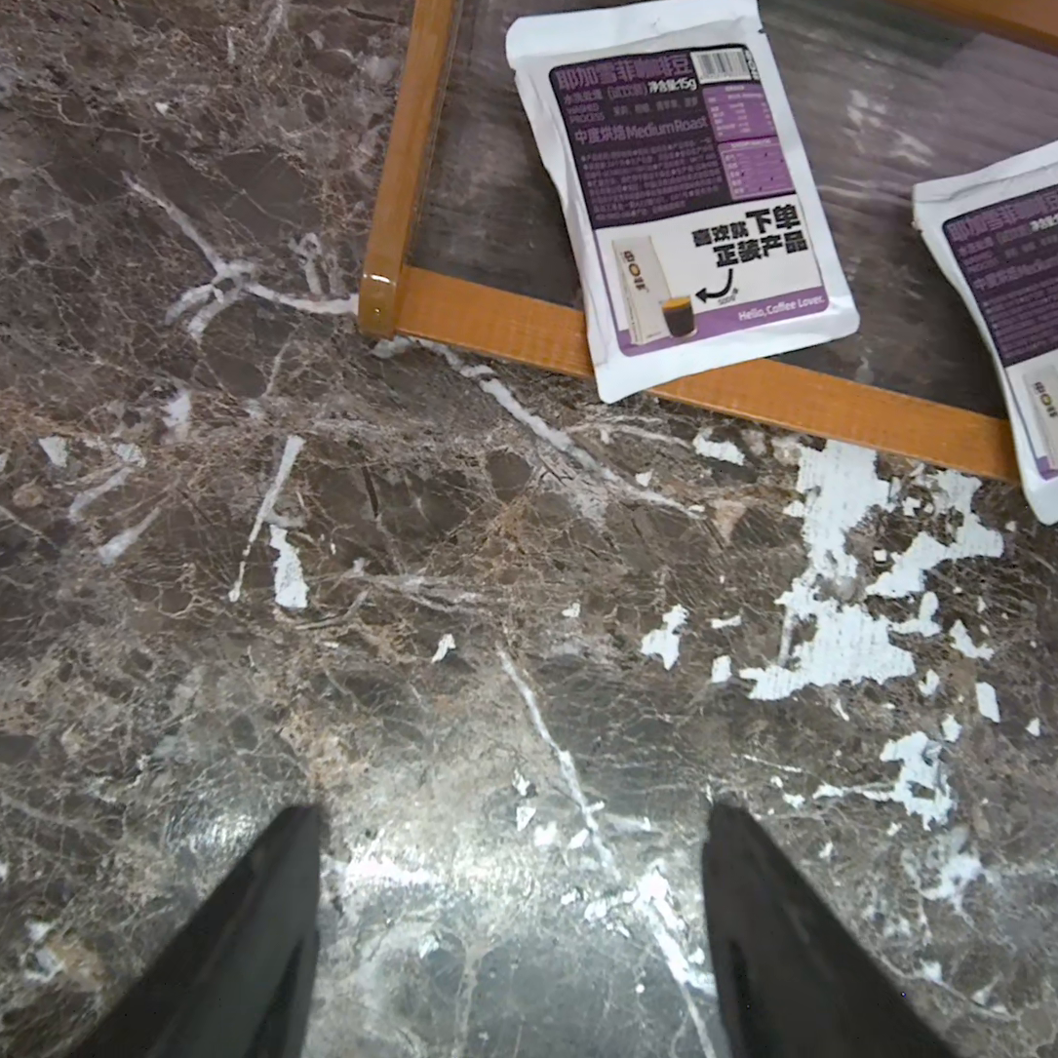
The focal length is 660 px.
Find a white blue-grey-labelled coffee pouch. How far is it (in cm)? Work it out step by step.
Position in the image: (655, 102)
Endpoints: (632, 5), (731, 363)
Span in the image = √((731 - 632)² + (363 - 5)²) = 371 px
True span ≈ 12.1 cm
Distance = focal length · true span / span in the image = 660 · 12.1 / 371 = 21.5 cm
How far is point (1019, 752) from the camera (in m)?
0.26
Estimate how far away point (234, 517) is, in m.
0.22
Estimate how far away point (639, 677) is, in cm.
23.5
